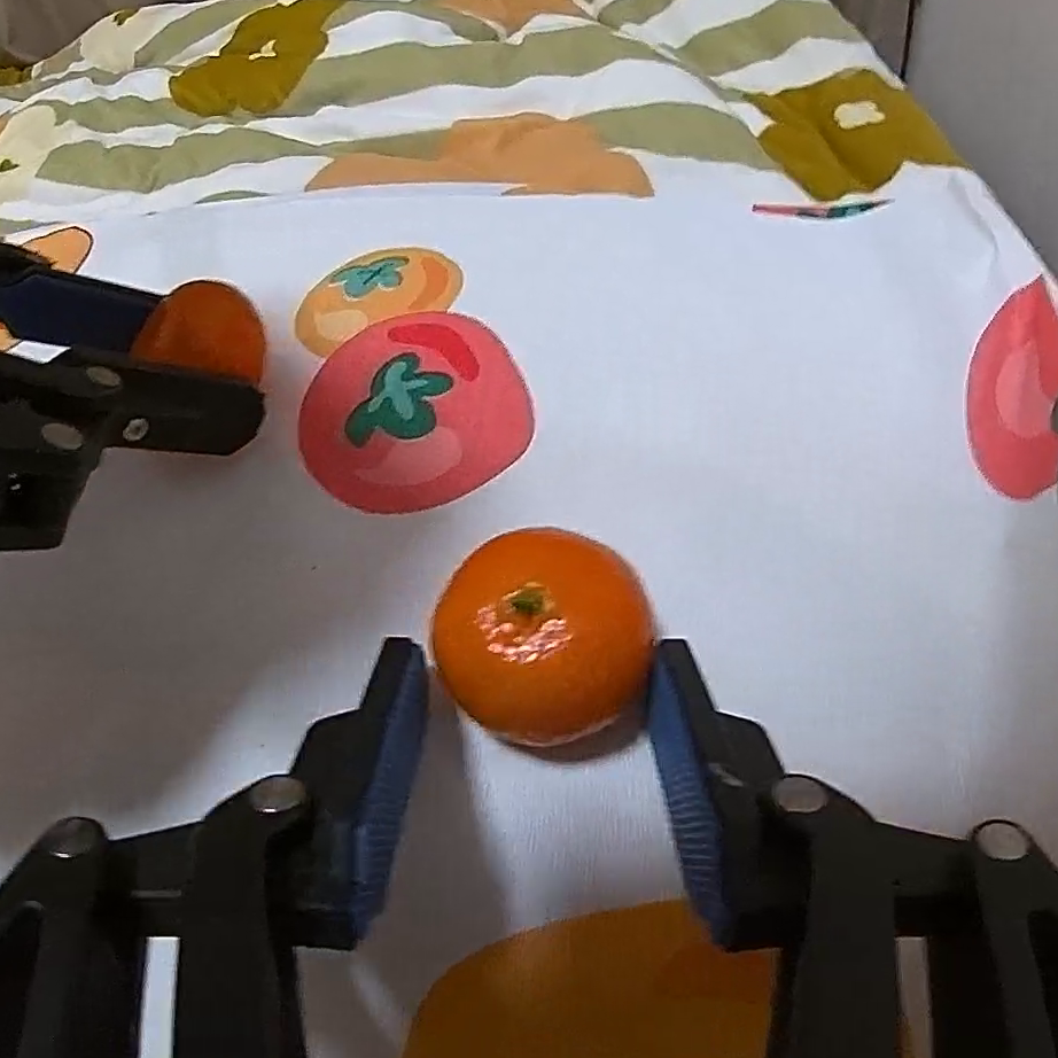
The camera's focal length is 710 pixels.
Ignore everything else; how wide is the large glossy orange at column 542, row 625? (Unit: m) 0.036 m
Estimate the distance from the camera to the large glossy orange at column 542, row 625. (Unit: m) 0.106 m
